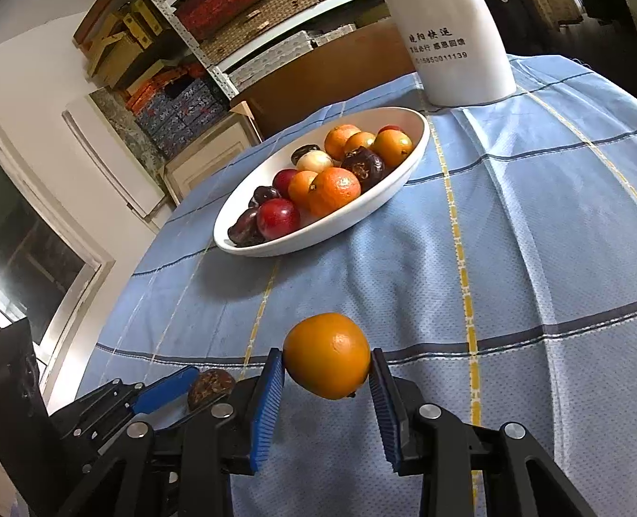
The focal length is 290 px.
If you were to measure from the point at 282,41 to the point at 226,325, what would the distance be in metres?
1.219

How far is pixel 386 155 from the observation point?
246 millimetres

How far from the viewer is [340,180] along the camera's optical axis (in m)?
0.220

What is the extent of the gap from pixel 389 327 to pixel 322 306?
55mm

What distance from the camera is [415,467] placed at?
0.188 feet

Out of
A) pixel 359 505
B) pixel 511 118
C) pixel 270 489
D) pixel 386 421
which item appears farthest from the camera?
pixel 511 118

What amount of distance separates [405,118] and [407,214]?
0.144m

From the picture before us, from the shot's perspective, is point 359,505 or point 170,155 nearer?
point 359,505

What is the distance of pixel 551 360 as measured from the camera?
0.318 feet

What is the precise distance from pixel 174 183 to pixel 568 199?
163.7 cm

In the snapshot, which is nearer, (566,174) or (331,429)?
(331,429)

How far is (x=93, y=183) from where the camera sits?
1101 millimetres

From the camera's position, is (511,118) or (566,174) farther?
(511,118)

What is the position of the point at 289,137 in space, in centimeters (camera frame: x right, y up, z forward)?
(-6.1, 25.7, 57.3)

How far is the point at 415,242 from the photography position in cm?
19.4

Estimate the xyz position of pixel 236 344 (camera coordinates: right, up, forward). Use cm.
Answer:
(-6.7, -6.9, 22.1)

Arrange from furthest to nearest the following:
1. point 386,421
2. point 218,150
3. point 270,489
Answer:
point 218,150 → point 270,489 → point 386,421

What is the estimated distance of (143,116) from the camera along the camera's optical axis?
51.10 inches

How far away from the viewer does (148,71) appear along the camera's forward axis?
1.148 metres

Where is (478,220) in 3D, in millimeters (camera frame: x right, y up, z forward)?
(111, 28, 180)

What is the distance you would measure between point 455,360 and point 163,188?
1.723m

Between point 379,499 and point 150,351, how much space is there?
30.5 cm

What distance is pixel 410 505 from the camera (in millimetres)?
86
